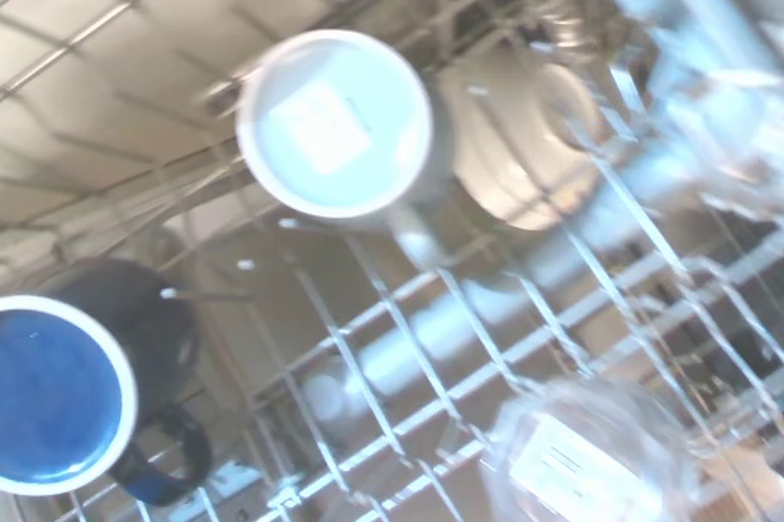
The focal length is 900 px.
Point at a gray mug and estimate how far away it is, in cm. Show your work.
Pixel: (337, 125)
Edge pixels: (321, 221), (398, 55)
Size in the image = √((398 - 321)² + (221 - 55)²) = 183 px
True size ≈ 7.3 cm
Distance from the camera = focal length · true size / size in the image = 900 · 7.3 / 183 = 35.9 cm
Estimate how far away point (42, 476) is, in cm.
36.9
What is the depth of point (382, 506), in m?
0.451
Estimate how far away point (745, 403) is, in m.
0.426
